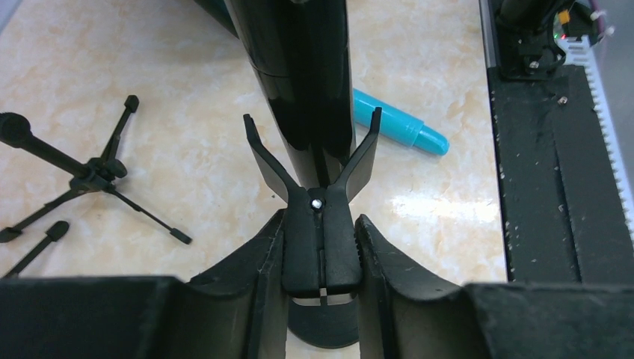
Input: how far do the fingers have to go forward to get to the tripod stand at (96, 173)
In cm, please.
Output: 13.8 cm
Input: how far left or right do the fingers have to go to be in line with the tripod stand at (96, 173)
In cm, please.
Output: Left by 23.6 cm
